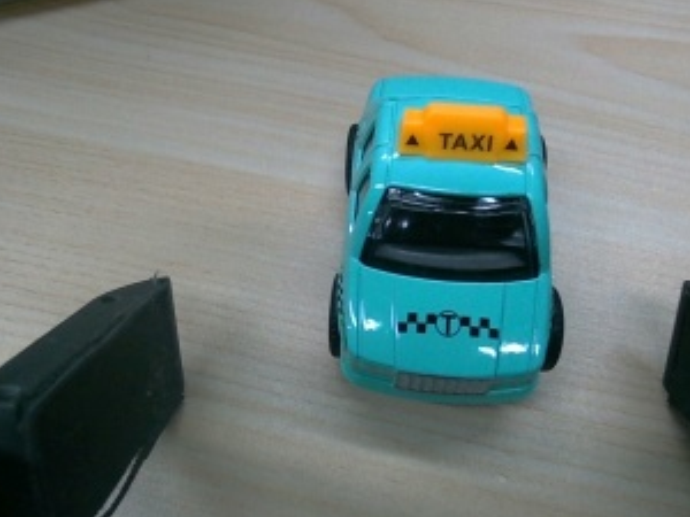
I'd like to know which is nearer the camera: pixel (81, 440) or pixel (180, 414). pixel (81, 440)
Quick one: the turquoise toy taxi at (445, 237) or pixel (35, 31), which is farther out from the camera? pixel (35, 31)
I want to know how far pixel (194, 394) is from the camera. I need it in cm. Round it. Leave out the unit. 10
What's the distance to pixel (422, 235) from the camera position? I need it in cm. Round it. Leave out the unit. 8
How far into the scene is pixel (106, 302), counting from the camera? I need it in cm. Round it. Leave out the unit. 7
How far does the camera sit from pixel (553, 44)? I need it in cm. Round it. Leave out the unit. 14
